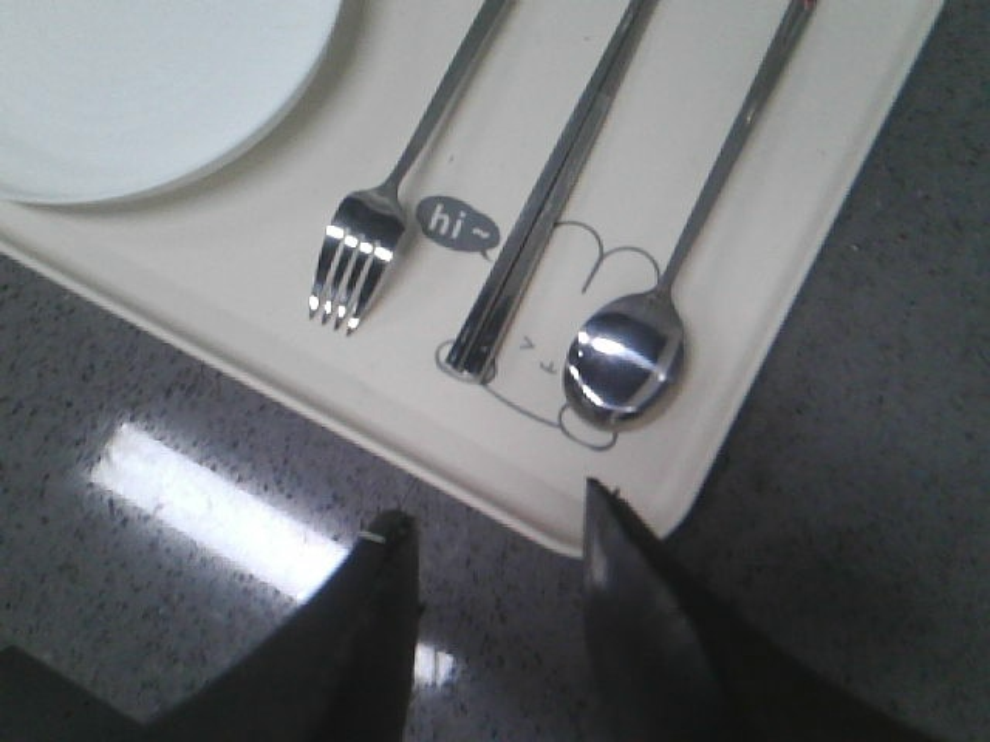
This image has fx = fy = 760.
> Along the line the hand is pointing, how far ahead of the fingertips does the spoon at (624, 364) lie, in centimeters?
13.4 cm more.
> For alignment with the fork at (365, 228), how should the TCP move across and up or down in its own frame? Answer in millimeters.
The sideways and vertical offset from the gripper's axis to the fork at (365, 228) is 46 mm to the left and 21 mm up.
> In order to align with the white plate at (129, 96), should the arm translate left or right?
Left!
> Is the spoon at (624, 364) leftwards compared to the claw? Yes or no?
No
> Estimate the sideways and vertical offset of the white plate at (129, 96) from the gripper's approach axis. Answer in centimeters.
The gripper should go 13.5 cm to the left and 6.0 cm up.
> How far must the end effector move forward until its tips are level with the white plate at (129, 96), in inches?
7.6 in along the approach axis.
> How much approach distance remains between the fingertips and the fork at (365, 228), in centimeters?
15.5 cm.
